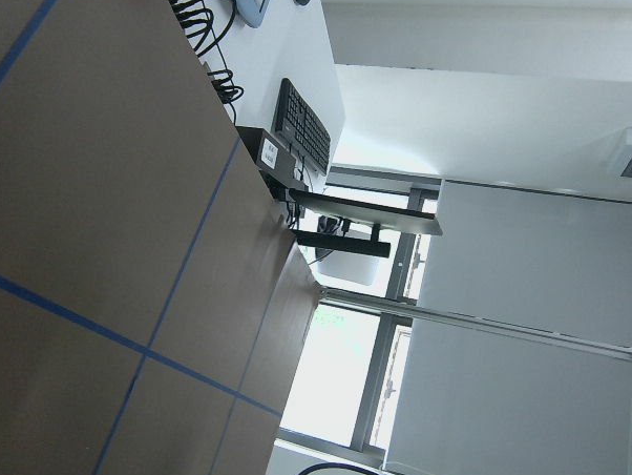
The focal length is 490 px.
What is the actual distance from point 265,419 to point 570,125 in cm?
203.2

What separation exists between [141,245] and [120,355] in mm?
152

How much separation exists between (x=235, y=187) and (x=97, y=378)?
0.404m

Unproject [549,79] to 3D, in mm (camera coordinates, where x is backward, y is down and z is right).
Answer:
(-2136, -691, 1020)

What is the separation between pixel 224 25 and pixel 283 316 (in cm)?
69.4

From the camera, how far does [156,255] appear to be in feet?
2.291

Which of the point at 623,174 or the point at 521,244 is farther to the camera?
the point at 521,244

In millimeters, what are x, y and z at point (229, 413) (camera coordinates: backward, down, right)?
(-1034, 375, -184)

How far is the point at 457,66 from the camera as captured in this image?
2.255 meters

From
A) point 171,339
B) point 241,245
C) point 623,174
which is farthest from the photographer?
point 623,174

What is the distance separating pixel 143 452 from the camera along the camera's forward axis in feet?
2.461

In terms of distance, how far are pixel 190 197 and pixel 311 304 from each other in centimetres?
77.8

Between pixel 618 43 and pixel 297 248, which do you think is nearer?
pixel 297 248

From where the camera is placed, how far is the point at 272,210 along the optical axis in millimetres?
1071

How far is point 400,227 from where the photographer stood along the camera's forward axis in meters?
1.210

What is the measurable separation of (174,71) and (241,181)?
0.279 meters

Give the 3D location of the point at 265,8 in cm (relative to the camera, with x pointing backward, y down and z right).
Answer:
(-105.3, -49.3, -11.0)

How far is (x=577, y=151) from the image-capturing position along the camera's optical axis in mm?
2533

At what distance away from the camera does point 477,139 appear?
104.10 inches

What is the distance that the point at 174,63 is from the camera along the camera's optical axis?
0.662 meters

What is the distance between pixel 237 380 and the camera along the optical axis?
3.434 feet

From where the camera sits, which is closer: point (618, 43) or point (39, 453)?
point (39, 453)

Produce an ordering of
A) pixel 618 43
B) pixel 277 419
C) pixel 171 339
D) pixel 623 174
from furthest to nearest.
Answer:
pixel 623 174 > pixel 618 43 > pixel 277 419 > pixel 171 339
